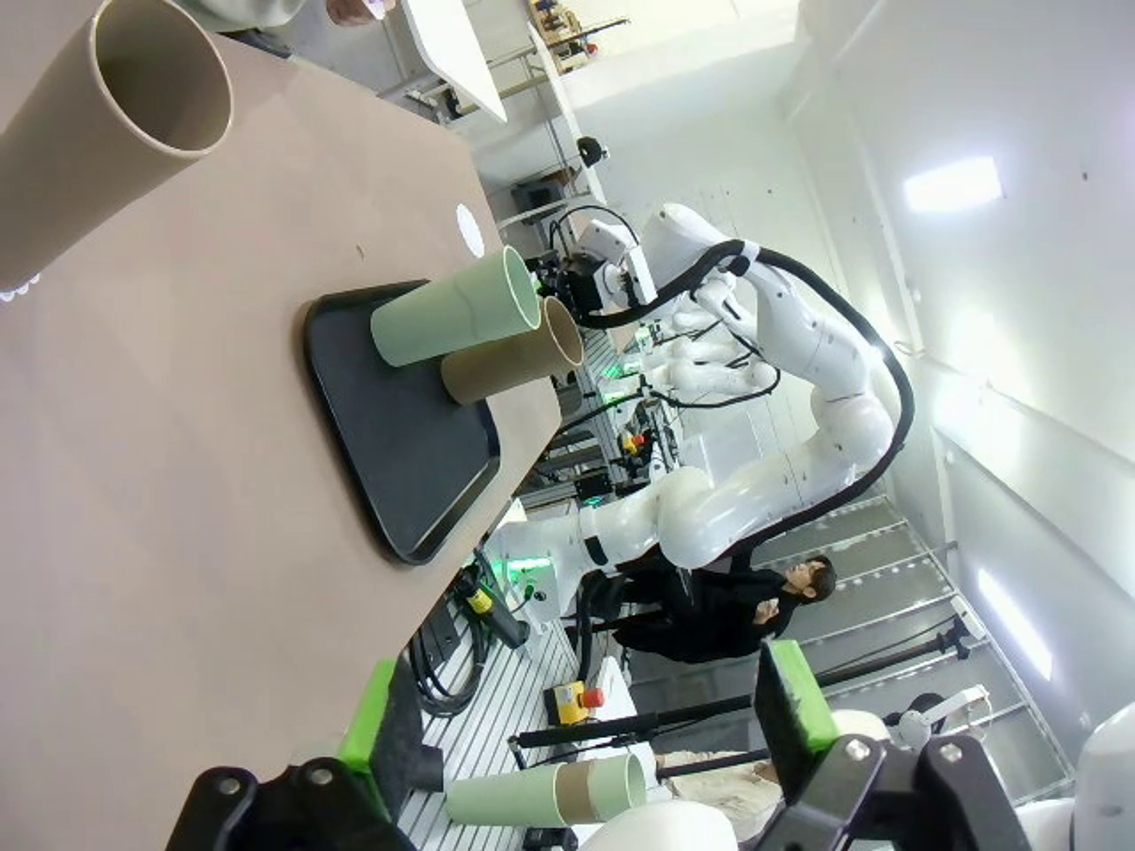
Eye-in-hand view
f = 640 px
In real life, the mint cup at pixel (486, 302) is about 172 mm long.
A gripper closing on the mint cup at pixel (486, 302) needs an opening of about 71 mm.
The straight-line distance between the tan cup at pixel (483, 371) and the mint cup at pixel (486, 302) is 171 mm.
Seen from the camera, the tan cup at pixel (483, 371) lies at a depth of 745 mm.
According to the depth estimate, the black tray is 662 mm from the camera.
